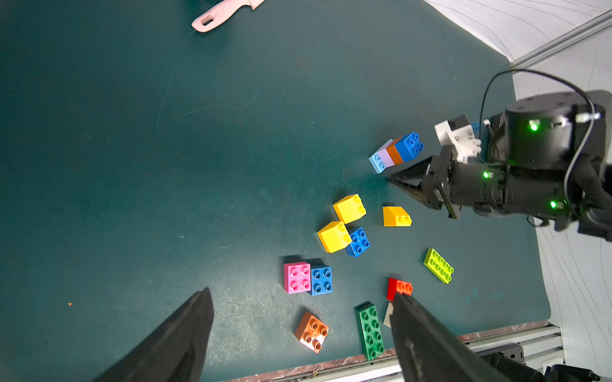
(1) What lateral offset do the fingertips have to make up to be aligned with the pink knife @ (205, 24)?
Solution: Left: 13.2 cm.
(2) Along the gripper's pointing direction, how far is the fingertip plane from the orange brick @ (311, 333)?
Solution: About 10.2 cm.
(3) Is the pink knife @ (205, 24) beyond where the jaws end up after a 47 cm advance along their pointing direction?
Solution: No.
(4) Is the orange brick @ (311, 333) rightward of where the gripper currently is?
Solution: Yes.
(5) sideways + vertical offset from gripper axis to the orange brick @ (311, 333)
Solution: Right: 1.1 cm; down: 19.1 cm.
